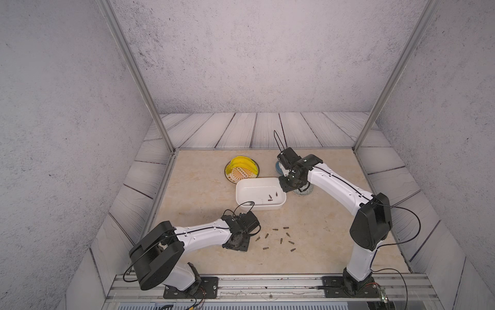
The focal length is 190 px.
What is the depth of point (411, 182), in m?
0.845
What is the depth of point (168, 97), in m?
1.003
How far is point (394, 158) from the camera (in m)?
0.938
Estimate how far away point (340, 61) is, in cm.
88.0
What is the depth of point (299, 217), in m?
0.935
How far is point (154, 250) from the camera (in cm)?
46.7
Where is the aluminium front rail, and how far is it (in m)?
(406, 289), 0.715 m
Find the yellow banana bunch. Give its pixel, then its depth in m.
(239, 161), 1.093 m
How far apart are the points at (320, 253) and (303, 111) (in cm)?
71.2
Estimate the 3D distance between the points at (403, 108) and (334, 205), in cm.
54.3
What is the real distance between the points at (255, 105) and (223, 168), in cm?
39.0
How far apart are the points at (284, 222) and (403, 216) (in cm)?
54.4
